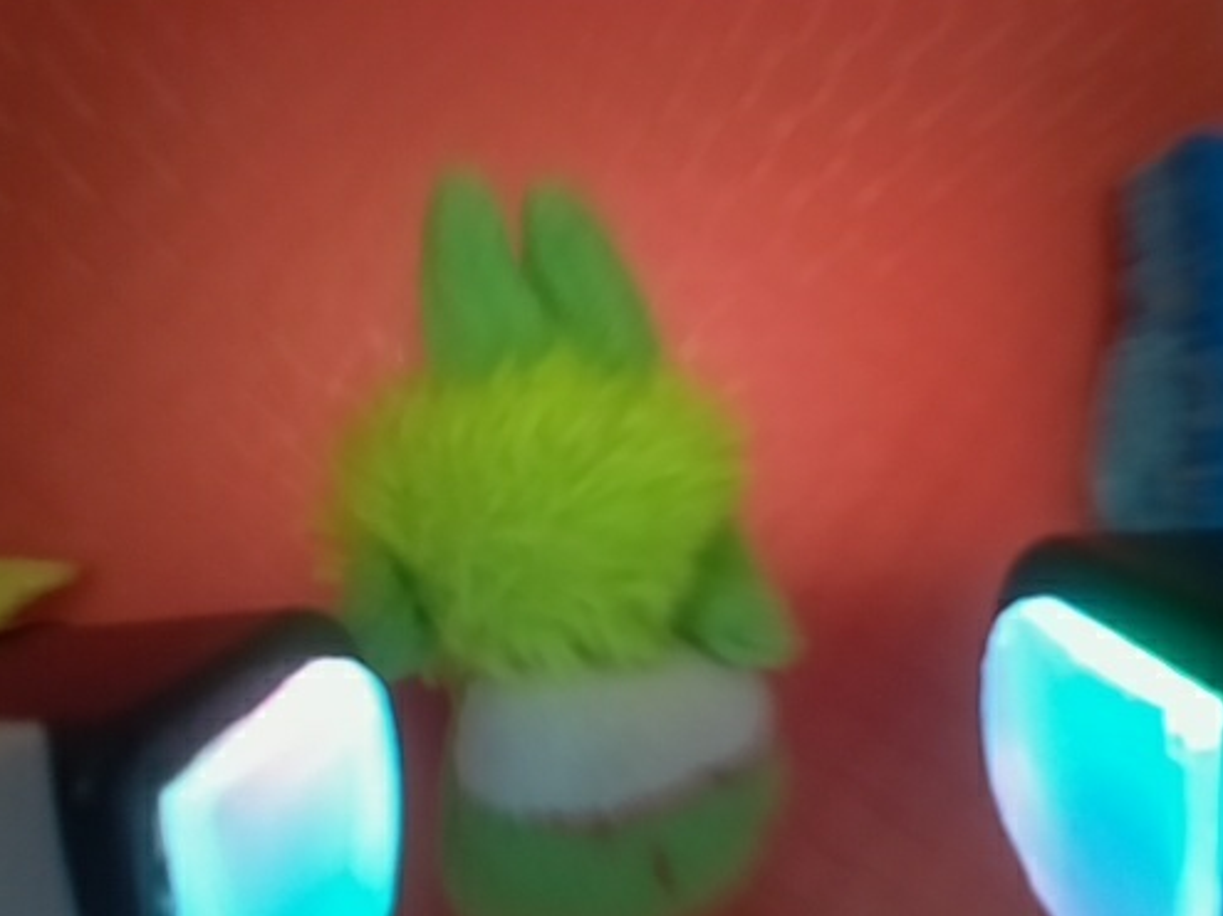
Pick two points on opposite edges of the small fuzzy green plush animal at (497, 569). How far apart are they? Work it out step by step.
Physical span ≈ 3.8 cm
Edge pixels: (346, 612), (737, 502)
Apparent span = √((737 - 346)² + (612 - 502)²) = 406 px
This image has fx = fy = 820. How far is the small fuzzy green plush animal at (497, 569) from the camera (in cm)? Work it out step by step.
Depth = focal length × physical span / apparent span = 820 × 3.8 / 406 = 7.7 cm
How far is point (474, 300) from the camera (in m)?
0.083
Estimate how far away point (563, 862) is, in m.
0.069
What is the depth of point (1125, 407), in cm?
11.7
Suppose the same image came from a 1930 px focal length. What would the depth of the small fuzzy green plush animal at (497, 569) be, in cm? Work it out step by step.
Depth = focal length × physical span / apparent span = 1930 × 3.8 / 406 = 18.1 cm
